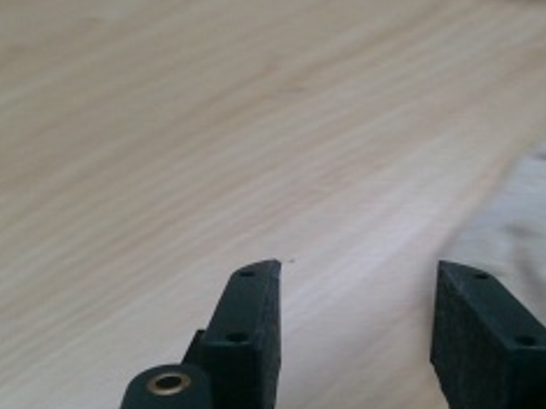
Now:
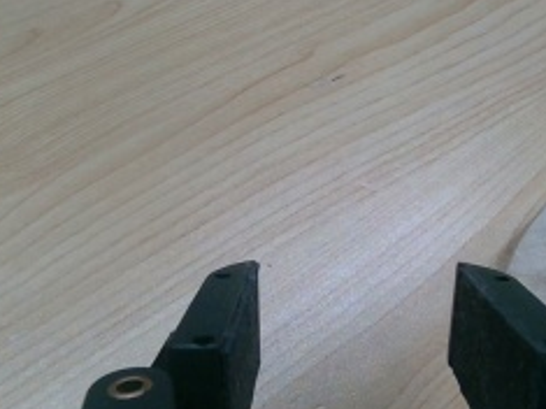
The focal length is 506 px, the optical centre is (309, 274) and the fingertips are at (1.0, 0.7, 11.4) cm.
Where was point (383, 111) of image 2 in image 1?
[339, 120]
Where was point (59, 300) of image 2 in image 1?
[36, 295]
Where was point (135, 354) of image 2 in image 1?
[107, 343]
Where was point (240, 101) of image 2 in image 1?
[207, 111]
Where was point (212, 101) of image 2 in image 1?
[181, 111]
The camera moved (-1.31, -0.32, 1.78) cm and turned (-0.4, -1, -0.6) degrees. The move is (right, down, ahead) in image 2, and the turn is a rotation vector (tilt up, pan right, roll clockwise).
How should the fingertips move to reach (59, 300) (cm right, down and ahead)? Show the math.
Same point in image 1: (36, 295)
Lens distortion: small
Corrected for the turn = (36, 295) rotated by (0.4, 1, 0.6) degrees = (47, 288)
Parallax in x = 47 - 59 = -12 px
Pixels from centre = 47 - 309 = -262 px
Depth = (focal length * move right - pixels from centre * move ahead) / parallax = (506 * (-1.31) - (-262) * 1.78) / (-12) = (-662.86 - (-466.36)) / (-12) = -196.5 / (-12) = 16.4 cm
Right of the camera = (x - centre x) * depth / focal length = (59 - 309) * 16.4 / 506 = -8.1 cm
Down from the camera = (y - centre y) * depth / focal length = (300 - 274) * 16.4 / 506 = 0.8 cm
Offset = (right, down, depth) - fingertips = (-8.1, 0.8, 16.4) - (1.0, 0.7, 11.4) = (-9.1, 0.1, 5.0) cm
Is that point where the fingertips would close? no
